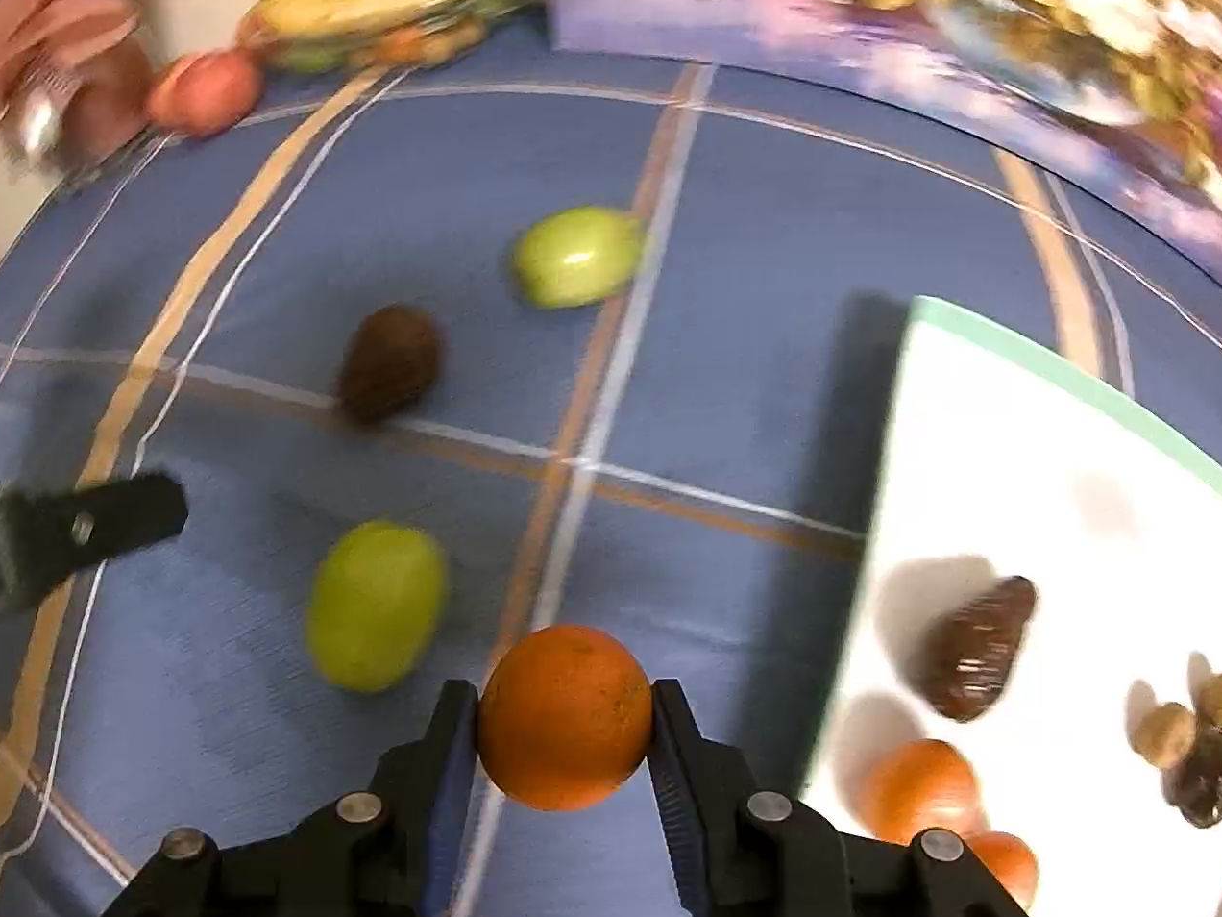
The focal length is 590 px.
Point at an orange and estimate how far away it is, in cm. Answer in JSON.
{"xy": [566, 715], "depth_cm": 10.2}
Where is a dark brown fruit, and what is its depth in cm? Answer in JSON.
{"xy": [390, 368], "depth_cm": 19.1}
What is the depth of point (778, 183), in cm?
22.1
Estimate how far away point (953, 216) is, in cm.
20.6
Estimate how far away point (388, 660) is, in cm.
15.9
